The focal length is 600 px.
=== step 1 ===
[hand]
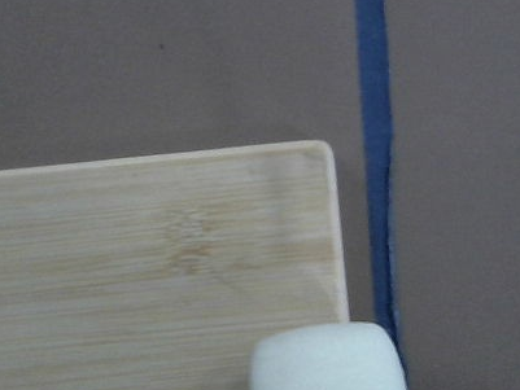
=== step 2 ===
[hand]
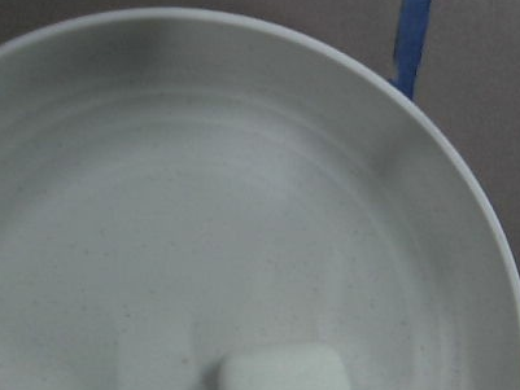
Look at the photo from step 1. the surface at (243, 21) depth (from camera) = 189 millimetres
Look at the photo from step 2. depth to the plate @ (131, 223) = 190 millimetres
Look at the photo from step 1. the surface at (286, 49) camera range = 189 millimetres
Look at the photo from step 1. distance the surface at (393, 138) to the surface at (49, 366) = 122 millimetres
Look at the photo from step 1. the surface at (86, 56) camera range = 189 millimetres
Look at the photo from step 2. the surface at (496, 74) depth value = 194 millimetres
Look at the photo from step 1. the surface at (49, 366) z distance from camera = 177 millimetres
